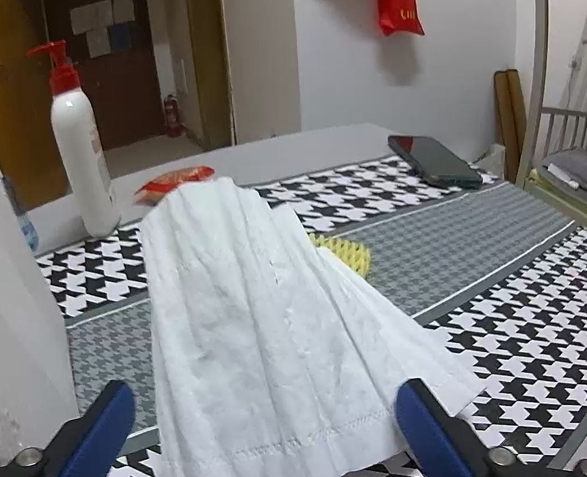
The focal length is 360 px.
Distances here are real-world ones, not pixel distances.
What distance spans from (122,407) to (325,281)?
0.295 feet

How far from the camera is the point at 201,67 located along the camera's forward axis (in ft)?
7.981

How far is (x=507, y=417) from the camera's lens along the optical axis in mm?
159

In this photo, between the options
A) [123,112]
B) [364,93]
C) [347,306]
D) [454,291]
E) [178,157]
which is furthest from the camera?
[123,112]

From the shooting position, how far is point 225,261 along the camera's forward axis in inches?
5.61

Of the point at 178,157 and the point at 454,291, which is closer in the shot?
the point at 454,291

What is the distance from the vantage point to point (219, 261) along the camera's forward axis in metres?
0.143

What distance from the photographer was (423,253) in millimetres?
294

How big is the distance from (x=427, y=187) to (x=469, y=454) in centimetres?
38.1

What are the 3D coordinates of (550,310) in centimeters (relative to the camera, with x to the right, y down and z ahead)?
(21.0, 5.0, 22.7)

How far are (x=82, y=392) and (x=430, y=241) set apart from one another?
0.305 meters

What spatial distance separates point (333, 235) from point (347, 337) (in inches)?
7.74

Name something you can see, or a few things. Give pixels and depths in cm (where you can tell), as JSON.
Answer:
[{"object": "pump bottle", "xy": [83, 154], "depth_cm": 30.3}, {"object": "red packet", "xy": [175, 180]}, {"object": "table", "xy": [464, 252], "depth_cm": 29.7}, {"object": "phone", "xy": [435, 162], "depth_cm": 44.3}, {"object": "mask", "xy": [262, 344], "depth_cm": 12.4}]

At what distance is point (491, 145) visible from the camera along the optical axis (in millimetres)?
1936

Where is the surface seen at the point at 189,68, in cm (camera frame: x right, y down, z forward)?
(-81.4, -142.5, 260.3)

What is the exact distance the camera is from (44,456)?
55 millimetres

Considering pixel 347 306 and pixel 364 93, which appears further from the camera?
pixel 364 93

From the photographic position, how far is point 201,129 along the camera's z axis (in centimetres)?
278.7
